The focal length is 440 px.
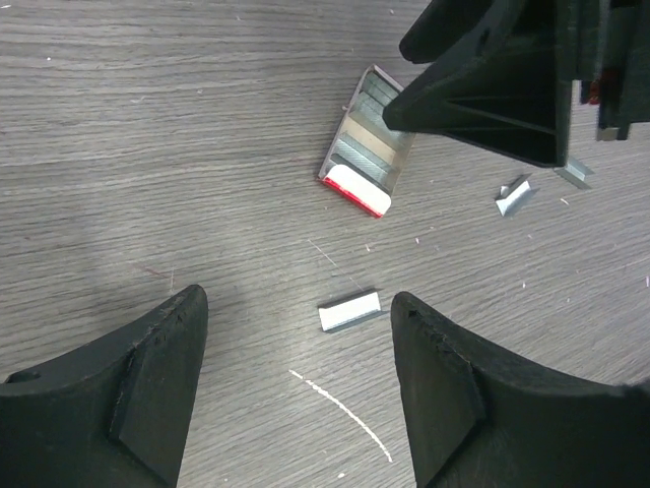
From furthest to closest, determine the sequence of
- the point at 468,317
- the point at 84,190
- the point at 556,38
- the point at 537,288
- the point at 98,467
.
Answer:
the point at 537,288
the point at 468,317
the point at 84,190
the point at 556,38
the point at 98,467

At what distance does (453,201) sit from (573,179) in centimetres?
12.3

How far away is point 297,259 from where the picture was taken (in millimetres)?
209

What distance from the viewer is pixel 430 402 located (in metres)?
0.10

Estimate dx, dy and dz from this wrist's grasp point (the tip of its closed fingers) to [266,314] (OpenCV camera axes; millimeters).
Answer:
(-17, 13, 50)

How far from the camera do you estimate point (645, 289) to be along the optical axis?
373 millimetres

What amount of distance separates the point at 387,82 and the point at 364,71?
16mm

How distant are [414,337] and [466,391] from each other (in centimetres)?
3.5

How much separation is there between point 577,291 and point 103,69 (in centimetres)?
32.8

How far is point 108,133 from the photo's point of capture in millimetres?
170

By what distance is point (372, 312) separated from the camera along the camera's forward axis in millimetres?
226

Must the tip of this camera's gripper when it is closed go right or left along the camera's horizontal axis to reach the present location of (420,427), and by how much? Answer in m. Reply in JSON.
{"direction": "right", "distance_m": 0.034}

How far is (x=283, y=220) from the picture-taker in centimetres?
20.7

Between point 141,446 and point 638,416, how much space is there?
8.5cm

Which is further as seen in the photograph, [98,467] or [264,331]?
[264,331]

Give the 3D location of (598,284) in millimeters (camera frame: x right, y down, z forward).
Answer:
(206, 30, 338)

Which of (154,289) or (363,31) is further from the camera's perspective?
(363,31)

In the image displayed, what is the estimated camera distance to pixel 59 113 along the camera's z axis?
162mm

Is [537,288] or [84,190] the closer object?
[84,190]

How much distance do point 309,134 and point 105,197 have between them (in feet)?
0.33

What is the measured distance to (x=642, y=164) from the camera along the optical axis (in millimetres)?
385

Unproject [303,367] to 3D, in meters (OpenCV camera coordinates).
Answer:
(-0.010, 0.058, 0.206)

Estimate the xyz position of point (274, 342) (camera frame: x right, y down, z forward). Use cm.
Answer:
(-2.3, 4.5, 20.0)

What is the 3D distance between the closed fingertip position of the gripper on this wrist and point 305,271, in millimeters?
62

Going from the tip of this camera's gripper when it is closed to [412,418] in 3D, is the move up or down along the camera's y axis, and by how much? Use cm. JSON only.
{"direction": "down", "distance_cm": 2.9}

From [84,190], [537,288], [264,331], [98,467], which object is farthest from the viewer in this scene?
[537,288]

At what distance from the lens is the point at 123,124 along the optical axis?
17.3cm
